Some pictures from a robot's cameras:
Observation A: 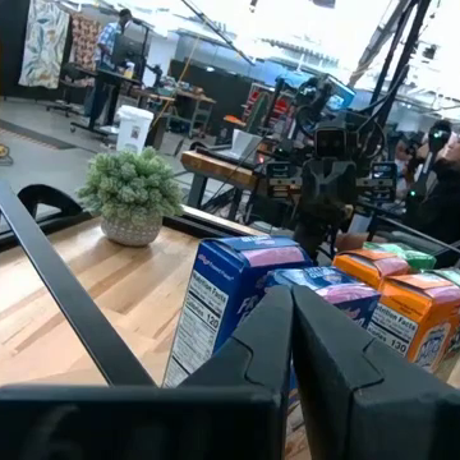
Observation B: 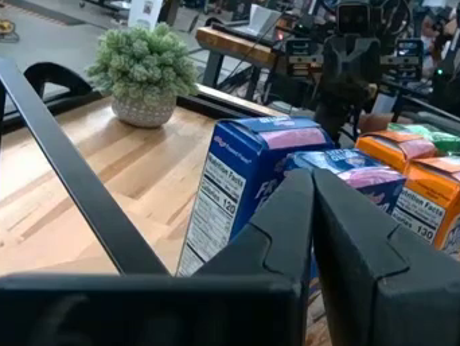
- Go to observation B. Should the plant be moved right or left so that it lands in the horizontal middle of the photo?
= right
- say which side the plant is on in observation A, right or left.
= left
